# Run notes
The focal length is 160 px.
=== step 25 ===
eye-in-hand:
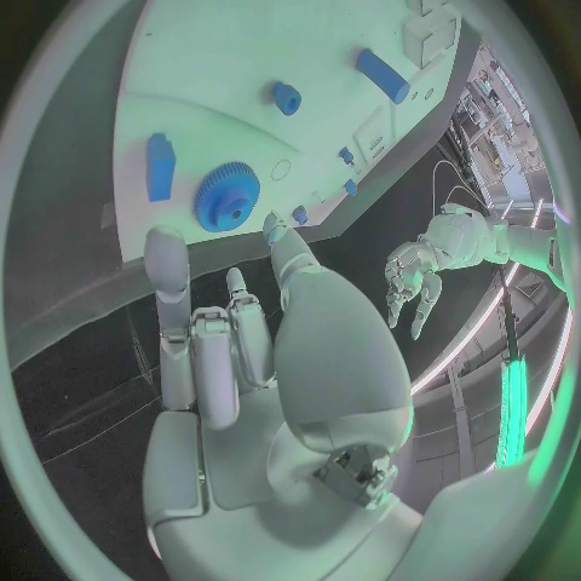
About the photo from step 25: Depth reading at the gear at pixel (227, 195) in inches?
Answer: about 4.4 in
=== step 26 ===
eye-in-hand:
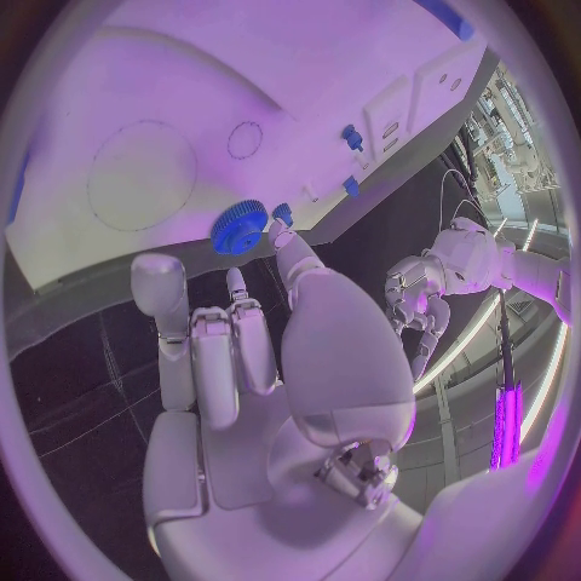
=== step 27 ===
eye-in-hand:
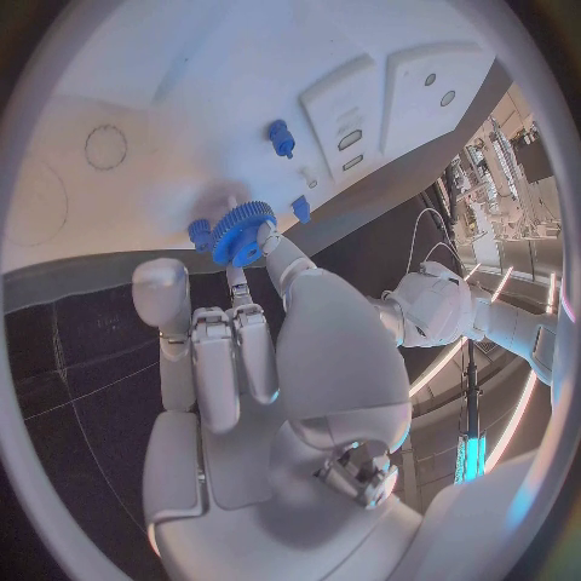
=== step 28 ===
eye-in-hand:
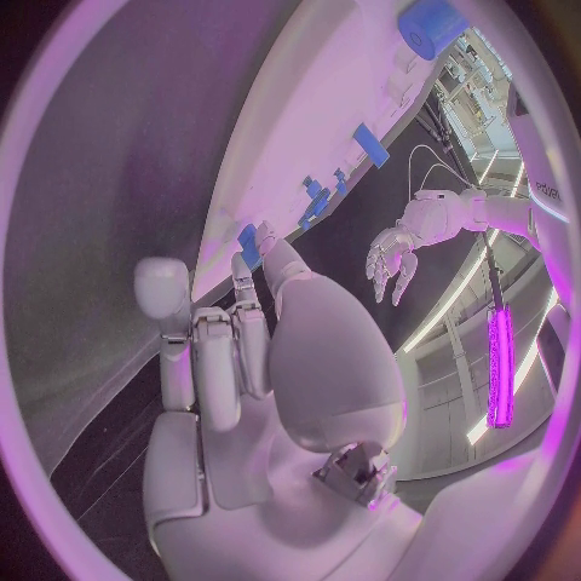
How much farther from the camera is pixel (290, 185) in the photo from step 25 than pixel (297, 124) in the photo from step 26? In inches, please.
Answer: 3.9 in
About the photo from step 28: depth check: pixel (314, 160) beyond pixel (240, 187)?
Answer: yes
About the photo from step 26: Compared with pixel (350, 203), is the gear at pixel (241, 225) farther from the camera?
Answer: no
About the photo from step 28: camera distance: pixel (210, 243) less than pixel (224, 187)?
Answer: no
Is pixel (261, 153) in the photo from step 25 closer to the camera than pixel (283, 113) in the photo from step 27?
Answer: no
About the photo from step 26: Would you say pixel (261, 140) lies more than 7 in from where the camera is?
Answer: no
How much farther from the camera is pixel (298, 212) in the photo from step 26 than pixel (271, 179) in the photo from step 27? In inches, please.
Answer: 3.6 in
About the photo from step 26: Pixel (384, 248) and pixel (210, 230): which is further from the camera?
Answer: pixel (384, 248)
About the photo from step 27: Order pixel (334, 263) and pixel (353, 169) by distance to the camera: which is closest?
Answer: pixel (353, 169)
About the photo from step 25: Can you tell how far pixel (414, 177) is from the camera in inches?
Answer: about 20.1 in
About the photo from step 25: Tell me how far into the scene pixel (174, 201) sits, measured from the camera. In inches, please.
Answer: about 4.0 in
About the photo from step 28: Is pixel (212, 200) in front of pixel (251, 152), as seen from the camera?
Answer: no
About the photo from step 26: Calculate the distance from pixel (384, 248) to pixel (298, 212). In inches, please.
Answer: about 23.1 in
